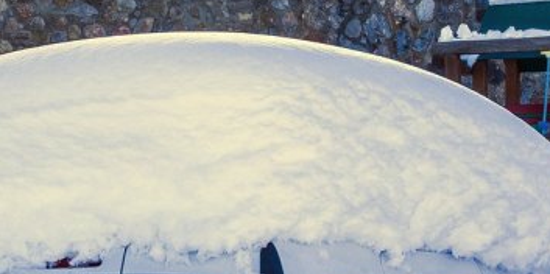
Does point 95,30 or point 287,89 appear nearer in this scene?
point 287,89

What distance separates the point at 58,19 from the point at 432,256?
11650 millimetres

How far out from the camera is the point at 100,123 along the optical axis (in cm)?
557

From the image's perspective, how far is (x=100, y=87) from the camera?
5.60m

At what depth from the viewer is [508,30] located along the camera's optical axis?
40.7 ft

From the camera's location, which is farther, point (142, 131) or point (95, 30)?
point (95, 30)

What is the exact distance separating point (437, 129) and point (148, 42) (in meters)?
1.01

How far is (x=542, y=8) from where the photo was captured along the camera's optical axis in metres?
12.8

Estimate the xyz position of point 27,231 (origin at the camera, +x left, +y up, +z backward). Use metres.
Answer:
(0.78, -0.30, -5.48)

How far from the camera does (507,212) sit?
19.9 ft

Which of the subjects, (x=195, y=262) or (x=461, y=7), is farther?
(x=461, y=7)

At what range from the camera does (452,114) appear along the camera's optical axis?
5.95 metres

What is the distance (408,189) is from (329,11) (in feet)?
34.7

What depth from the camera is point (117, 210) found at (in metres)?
5.41

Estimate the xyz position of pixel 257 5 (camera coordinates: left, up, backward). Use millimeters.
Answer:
(162, 1242, -16584)

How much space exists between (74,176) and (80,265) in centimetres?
37

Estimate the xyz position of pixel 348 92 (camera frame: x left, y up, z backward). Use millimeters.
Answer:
(-238, 144, -5692)

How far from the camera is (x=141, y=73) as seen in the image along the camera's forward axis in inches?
220

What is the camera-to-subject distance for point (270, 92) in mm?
5528

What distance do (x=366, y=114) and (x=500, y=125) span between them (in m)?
0.71

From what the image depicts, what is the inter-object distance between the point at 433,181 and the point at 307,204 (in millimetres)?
597
